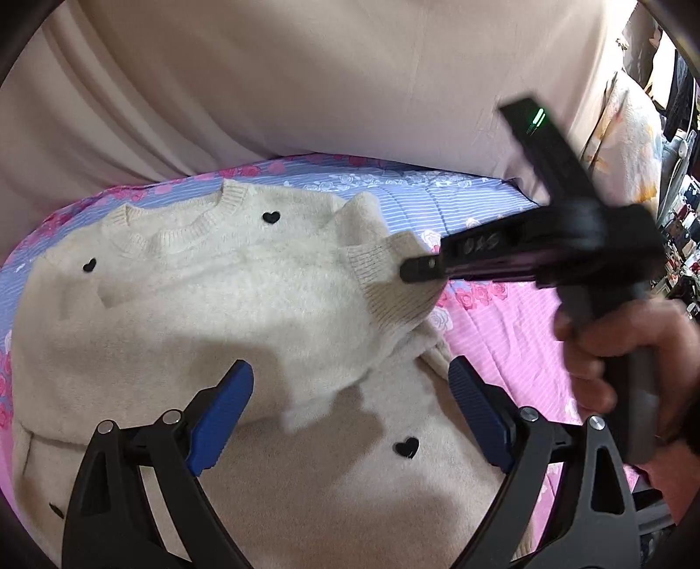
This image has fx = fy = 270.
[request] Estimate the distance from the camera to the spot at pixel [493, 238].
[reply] From the viewpoint of this photo, the spot at pixel [493, 238] is 9.9 cm away.
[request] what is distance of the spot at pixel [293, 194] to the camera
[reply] The spot at pixel [293, 194] has a depth from the camera of 30.2 cm.
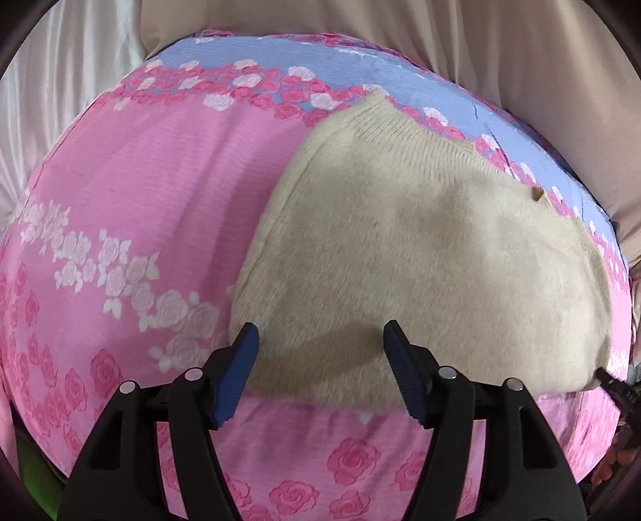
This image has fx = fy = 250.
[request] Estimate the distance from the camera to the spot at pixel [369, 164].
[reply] From the viewpoint of this photo, the spot at pixel [369, 164] is 16.6 cm away.
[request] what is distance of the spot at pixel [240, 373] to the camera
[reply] The spot at pixel [240, 373] has a depth from the camera of 9.0 cm.
